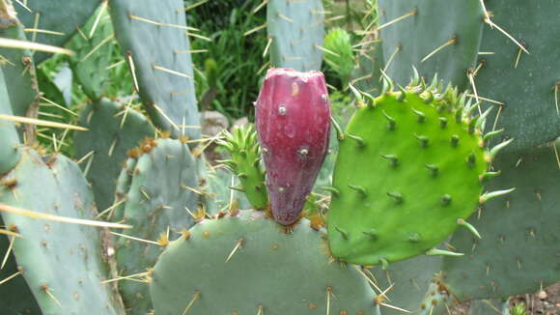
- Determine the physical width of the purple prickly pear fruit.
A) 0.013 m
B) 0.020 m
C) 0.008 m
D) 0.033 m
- D
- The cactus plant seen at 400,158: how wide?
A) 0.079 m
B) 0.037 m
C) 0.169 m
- A
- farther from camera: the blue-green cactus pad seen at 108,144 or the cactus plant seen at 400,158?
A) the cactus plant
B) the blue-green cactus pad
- B
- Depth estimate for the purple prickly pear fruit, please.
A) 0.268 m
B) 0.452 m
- B
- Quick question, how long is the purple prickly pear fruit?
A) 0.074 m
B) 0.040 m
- A
